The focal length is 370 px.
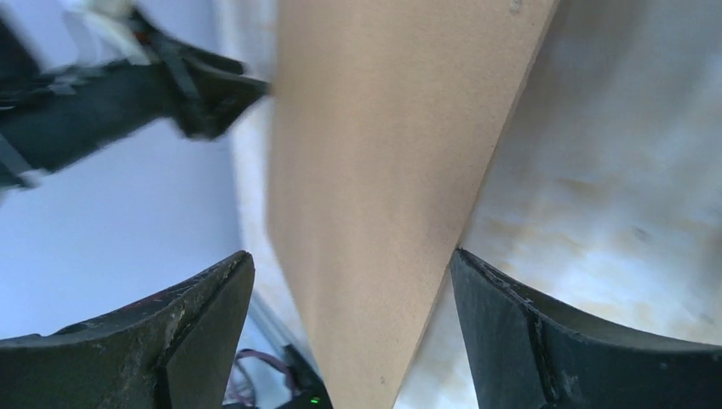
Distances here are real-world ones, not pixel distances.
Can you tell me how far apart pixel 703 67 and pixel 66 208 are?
2.021 feet

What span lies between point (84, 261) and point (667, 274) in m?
0.63

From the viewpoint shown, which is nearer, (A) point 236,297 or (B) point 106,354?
(B) point 106,354

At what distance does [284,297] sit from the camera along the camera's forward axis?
1.646 feet

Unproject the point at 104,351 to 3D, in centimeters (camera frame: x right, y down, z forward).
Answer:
(-4.2, 2.4, 6.0)

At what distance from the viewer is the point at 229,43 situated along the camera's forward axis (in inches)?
19.02

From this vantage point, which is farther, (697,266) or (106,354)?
(697,266)

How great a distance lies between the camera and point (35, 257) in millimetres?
473

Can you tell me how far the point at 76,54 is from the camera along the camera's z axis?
0.43m

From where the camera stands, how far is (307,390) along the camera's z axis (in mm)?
458

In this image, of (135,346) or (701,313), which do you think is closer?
(135,346)

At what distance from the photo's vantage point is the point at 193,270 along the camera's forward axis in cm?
60.9

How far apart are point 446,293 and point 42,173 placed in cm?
31.4

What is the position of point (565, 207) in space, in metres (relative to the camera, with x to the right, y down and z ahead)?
(0.095, 0.000, 0.171)

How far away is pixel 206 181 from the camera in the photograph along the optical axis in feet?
1.88

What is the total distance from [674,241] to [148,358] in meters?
0.18

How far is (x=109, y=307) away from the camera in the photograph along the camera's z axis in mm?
548

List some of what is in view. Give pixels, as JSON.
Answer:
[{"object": "board", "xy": [383, 170]}]
